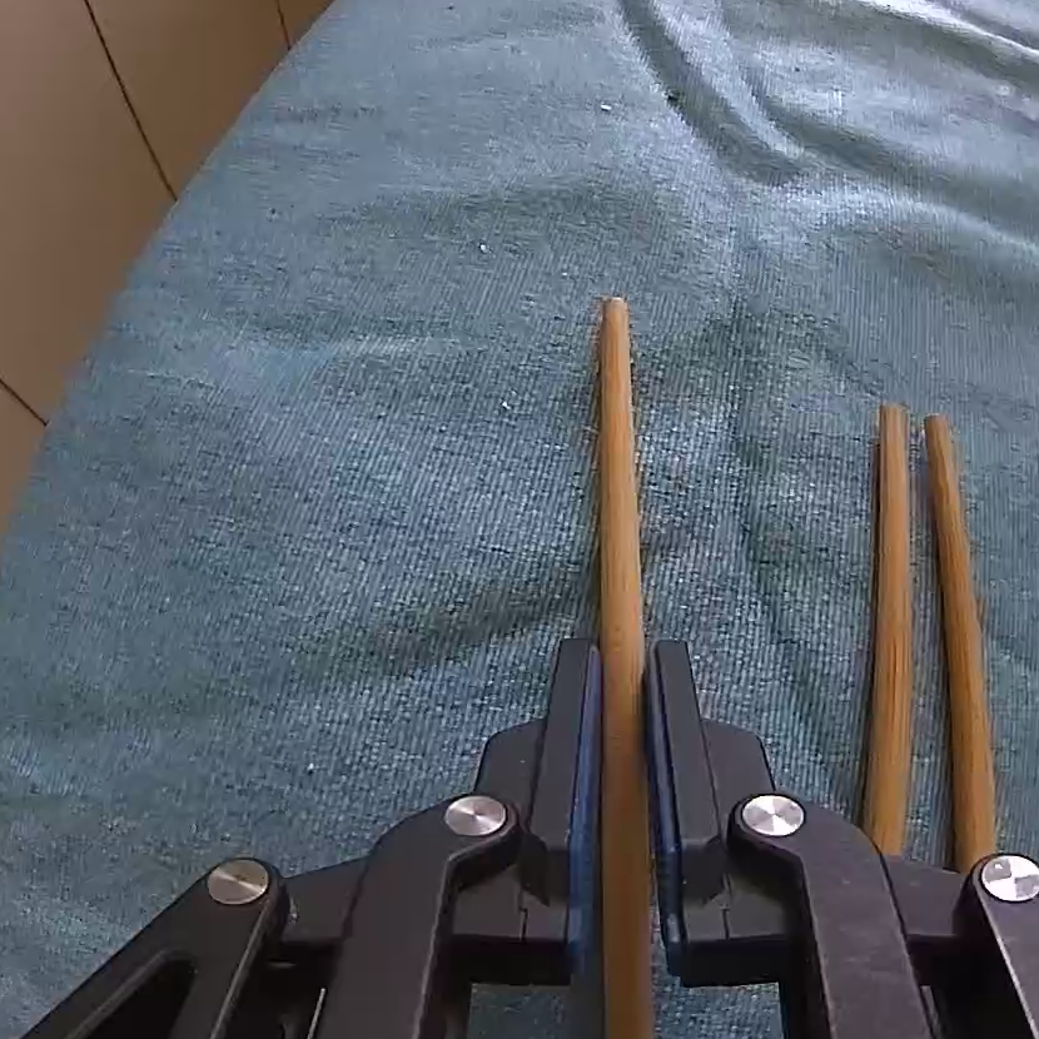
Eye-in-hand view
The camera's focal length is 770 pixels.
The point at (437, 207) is 0.000 meters above the tabletop.
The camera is 0.131 meters above the tabletop.
